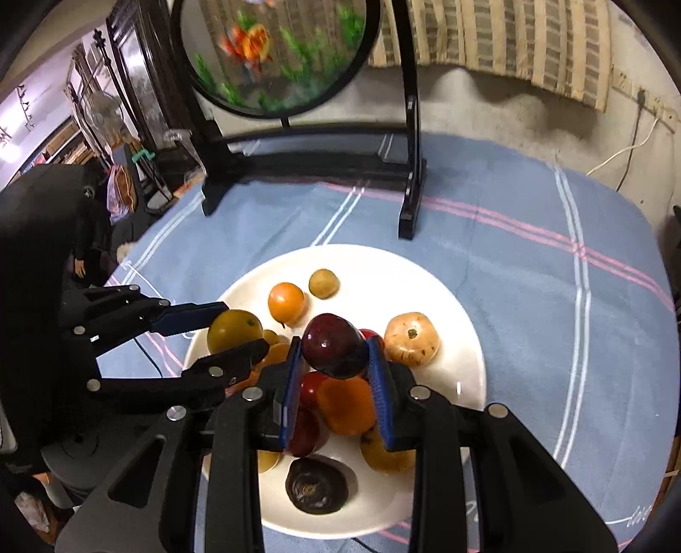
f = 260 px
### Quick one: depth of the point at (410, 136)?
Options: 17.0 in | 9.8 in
9.8 in

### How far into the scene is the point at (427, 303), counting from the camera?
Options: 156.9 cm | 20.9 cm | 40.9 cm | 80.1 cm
20.9 cm

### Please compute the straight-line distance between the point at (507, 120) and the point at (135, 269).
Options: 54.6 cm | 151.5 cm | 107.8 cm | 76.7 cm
107.8 cm

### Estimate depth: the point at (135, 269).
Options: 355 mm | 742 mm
355 mm

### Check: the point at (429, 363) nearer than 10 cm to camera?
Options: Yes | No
No

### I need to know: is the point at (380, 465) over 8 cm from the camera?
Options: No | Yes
Yes

